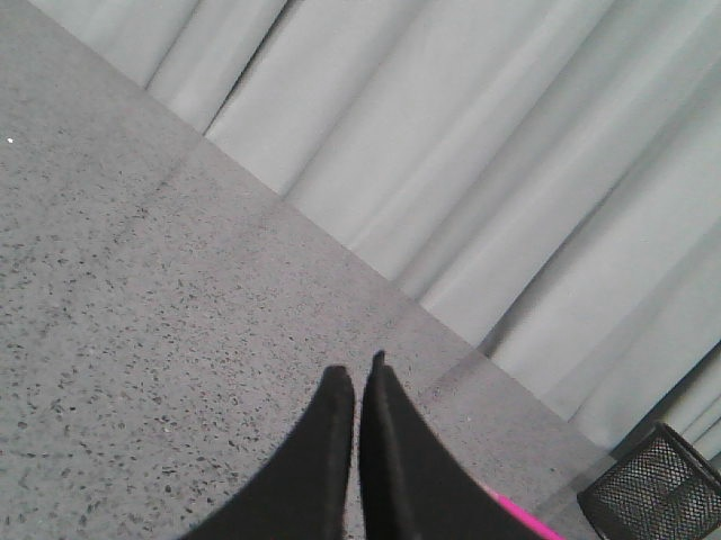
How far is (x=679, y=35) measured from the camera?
53.2 centimetres

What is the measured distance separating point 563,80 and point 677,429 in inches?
17.87

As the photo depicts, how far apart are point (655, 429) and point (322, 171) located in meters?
0.404

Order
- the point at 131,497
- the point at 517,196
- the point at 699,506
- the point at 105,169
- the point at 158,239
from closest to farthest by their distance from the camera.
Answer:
the point at 131,497, the point at 158,239, the point at 105,169, the point at 699,506, the point at 517,196

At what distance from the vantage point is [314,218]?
0.634 meters

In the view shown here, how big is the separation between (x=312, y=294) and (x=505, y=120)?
0.283 meters

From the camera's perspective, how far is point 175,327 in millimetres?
283

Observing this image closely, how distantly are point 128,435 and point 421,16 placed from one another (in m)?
0.509

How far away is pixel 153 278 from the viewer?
30.5cm

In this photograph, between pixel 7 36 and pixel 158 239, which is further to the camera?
pixel 7 36

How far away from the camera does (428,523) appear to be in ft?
0.208

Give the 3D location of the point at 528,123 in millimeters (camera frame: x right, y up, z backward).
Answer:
(179, 133, -596)

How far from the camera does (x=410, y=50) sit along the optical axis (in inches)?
23.21

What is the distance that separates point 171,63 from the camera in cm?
58.1

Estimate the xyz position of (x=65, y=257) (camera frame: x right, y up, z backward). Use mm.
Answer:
(-142, -5, -270)

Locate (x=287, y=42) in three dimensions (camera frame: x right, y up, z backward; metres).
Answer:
(-0.074, 0.207, -0.562)

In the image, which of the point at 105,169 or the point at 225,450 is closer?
the point at 225,450

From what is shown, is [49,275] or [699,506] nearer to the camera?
[49,275]

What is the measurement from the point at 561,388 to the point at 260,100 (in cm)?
48.1

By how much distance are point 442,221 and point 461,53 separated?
0.586 feet

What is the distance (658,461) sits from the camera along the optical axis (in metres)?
0.447

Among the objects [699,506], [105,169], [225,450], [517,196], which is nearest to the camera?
[225,450]

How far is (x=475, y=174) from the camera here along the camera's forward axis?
60.2cm
